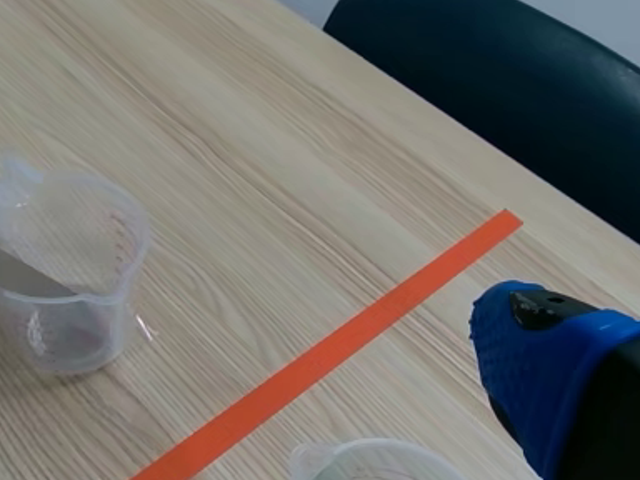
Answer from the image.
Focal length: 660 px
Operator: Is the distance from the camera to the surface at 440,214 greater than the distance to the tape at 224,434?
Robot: Yes
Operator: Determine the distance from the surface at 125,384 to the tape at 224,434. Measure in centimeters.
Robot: 6.5
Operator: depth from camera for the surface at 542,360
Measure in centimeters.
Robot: 9.8
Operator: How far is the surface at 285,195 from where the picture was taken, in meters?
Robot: 0.504
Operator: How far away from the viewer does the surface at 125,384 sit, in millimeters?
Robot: 367
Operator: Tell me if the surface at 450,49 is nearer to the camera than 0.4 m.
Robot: No
